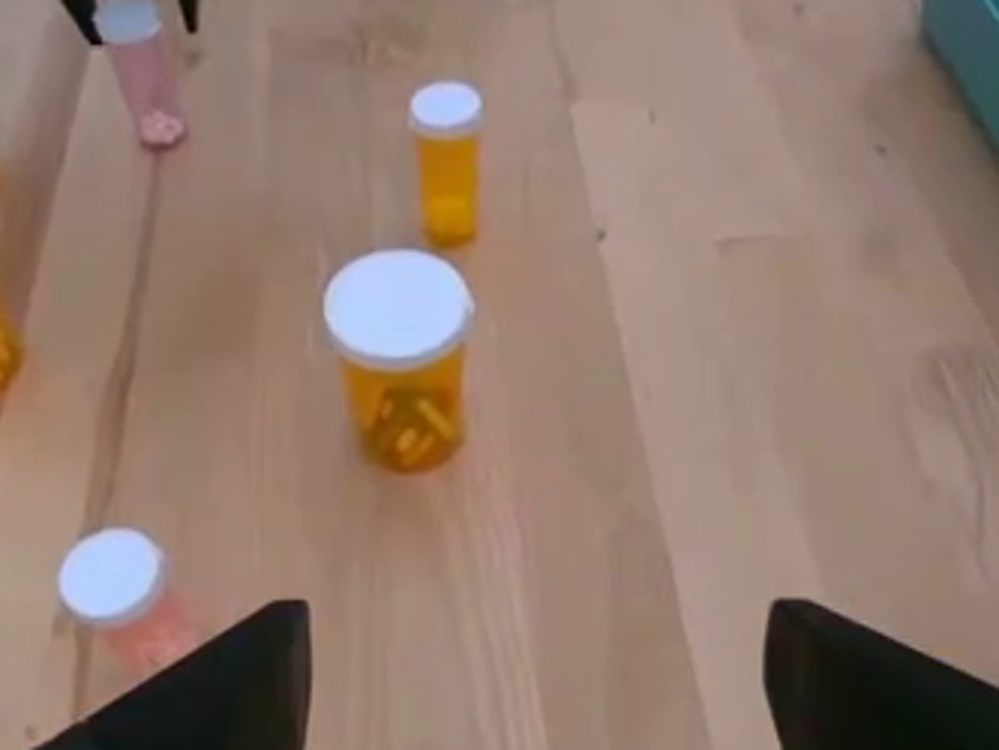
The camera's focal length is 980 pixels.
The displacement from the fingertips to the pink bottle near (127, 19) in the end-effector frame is 144 millimeters to the left, 90 millimeters up and 349 millimeters forward.
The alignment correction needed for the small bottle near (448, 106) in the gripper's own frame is 9 millimeters to the left and 55 millimeters up.
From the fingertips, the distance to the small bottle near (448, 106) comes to 291 millimeters.
